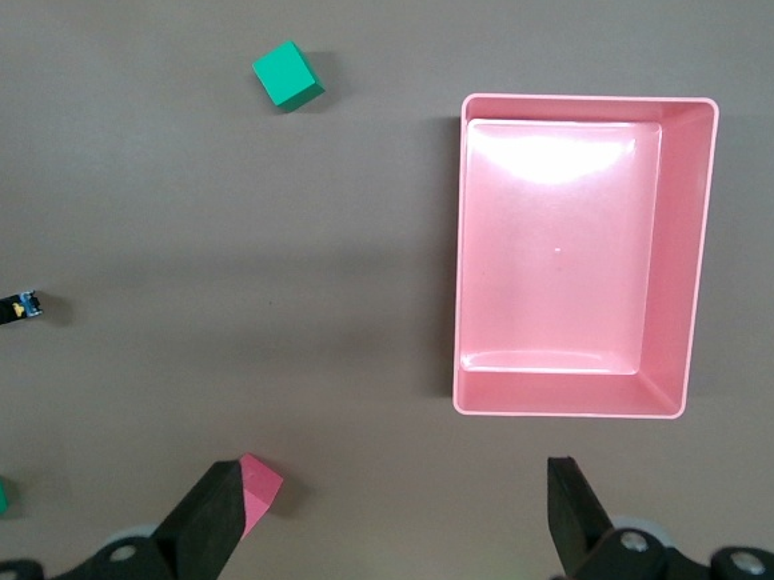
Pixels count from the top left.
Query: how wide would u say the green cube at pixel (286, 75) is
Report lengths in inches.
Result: 2.0 inches
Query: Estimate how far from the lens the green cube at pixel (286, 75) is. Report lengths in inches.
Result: 20.8 inches
